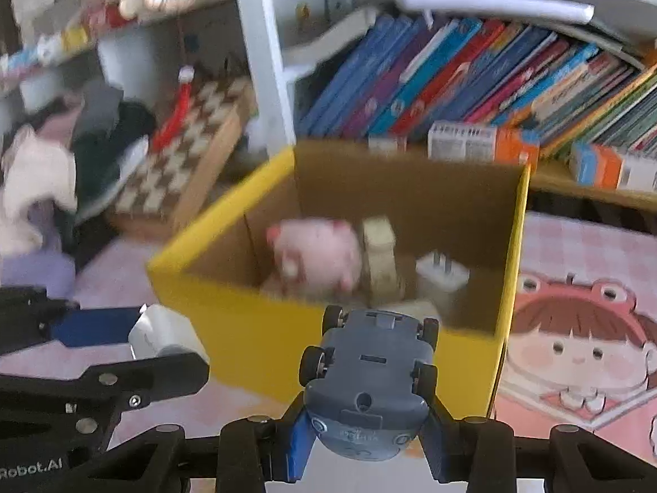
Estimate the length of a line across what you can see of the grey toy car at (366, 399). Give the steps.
Actual size ≈ 4.7 cm
Endpoints: (365, 460), (370, 309)
Size in pixels = √((370 − 365)² + (460 − 309)²) = 151 px
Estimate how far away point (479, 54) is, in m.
0.463
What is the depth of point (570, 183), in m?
0.467
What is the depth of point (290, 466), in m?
0.096
